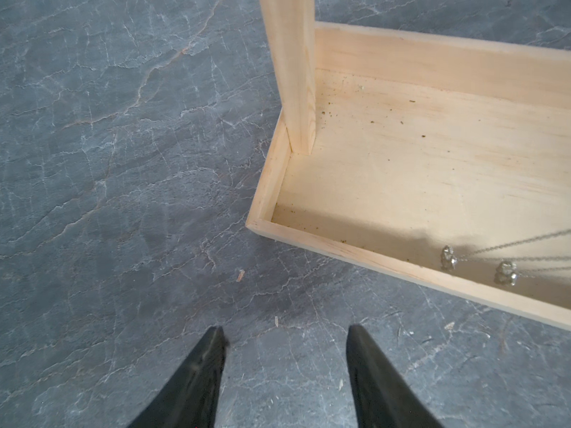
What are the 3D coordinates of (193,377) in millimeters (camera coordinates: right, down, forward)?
(-26, 44, 69)

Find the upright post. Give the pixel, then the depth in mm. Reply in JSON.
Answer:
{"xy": [293, 74], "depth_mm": 113}

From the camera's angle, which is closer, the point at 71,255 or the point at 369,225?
the point at 369,225

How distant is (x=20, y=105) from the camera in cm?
23.8

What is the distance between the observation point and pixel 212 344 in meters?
0.085

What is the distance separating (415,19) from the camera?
0.683ft

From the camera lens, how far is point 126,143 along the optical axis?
8.38 inches

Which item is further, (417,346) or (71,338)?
(71,338)

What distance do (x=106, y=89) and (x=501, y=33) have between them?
1.175 ft

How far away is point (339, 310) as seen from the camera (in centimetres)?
16.5

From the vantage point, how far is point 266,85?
0.690 feet

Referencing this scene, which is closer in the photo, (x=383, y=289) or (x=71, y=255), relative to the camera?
(x=383, y=289)

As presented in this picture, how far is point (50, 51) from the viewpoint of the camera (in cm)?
25.0

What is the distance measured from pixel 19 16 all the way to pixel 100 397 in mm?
400

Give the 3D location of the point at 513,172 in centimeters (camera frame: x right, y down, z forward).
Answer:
(15.9, -2.7, 17.0)

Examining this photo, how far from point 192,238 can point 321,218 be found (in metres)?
0.101

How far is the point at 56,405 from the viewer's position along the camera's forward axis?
0.560 ft

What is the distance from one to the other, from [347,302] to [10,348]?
0.854 feet
